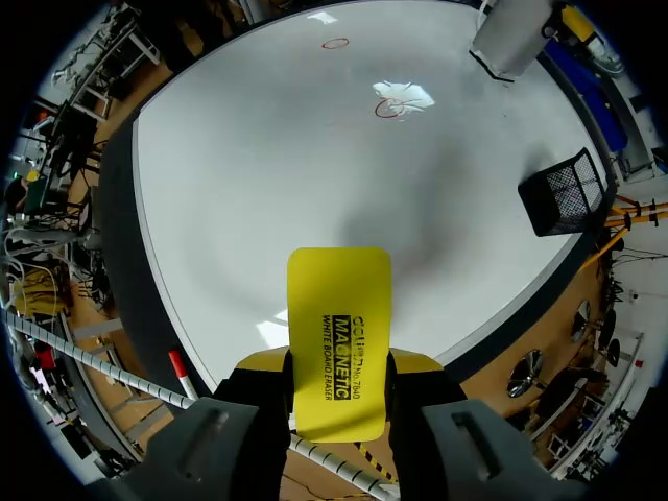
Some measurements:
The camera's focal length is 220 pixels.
Which is nearer in depth, the flat yellow eraser located at column 339, row 314 or point column 255, row 268?
(1) the flat yellow eraser located at column 339, row 314 (2) point column 255, row 268
(1) the flat yellow eraser located at column 339, row 314

What depth does the camera see point column 381, row 181 at?
(1) 11.6 centimeters (2) 6.7 centimeters (3) 20.1 centimeters
(3) 20.1 centimeters

Quick one: depth of point column 245, row 198?
(1) 20.6 centimeters (2) 34.6 centimeters
(1) 20.6 centimeters

depth from camera for point column 423, row 96
(1) 7.7 centimeters (2) 32.1 centimeters (3) 20.0 centimeters (4) 12.4 centimeters
(3) 20.0 centimeters

Distance of the flat yellow eraser located at column 339, row 314 relative to point column 497, row 115?
(1) 32.3 centimeters (2) 51.7 centimeters
(1) 32.3 centimeters

Which has the larger distance to the camera, point column 497, row 115 or point column 370, row 277?
(1) point column 370, row 277 (2) point column 497, row 115
(2) point column 497, row 115

